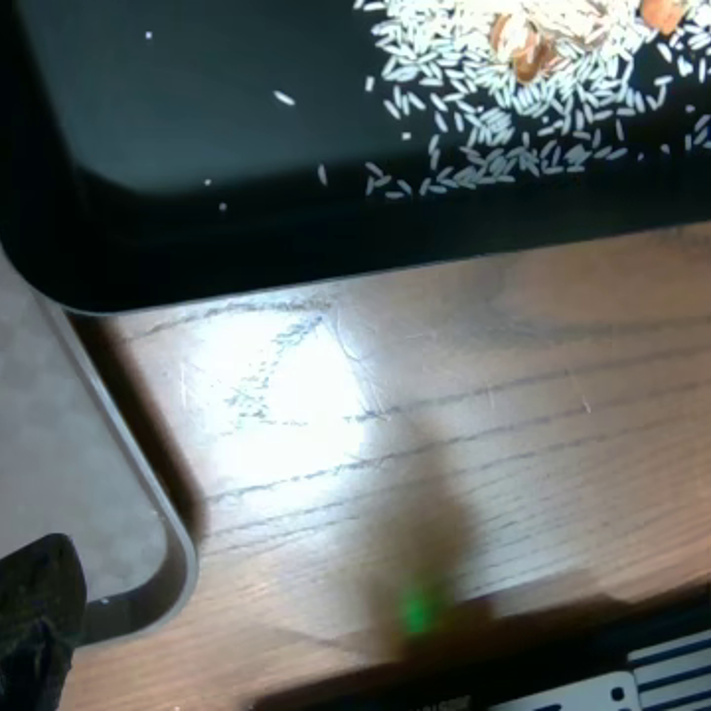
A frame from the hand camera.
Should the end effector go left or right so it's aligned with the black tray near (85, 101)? Left.
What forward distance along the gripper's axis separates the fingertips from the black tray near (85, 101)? Roughly 13.5 cm.
